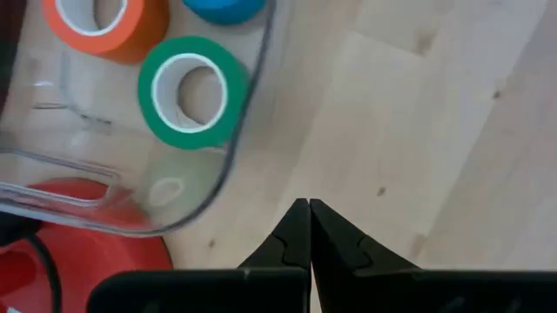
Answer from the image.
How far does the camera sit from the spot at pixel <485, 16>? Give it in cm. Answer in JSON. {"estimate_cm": 15.7}
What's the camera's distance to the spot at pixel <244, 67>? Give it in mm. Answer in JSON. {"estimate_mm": 177}
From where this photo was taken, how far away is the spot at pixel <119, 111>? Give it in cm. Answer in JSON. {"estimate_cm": 19.1}
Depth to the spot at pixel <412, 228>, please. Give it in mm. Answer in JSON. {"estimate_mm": 177}
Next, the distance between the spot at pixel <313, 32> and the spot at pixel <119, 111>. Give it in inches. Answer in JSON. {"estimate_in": 5.5}
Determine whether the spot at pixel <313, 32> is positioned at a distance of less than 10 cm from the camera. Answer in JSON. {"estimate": false}
